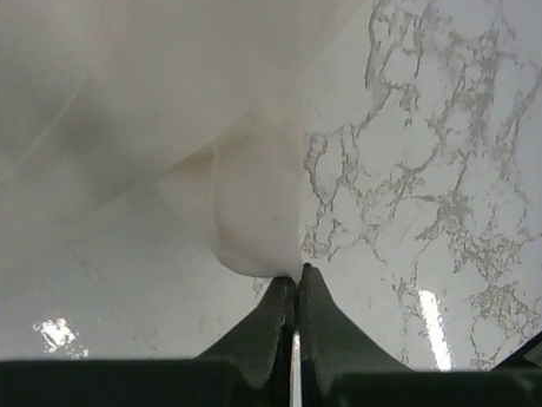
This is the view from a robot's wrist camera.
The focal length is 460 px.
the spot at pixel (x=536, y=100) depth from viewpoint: 8.7in.
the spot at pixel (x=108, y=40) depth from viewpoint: 5.6in.
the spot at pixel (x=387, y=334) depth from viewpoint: 8.8in.
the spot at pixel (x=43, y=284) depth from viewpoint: 6.2in.
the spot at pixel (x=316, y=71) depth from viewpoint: 6.8in.
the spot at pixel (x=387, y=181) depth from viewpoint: 7.8in.
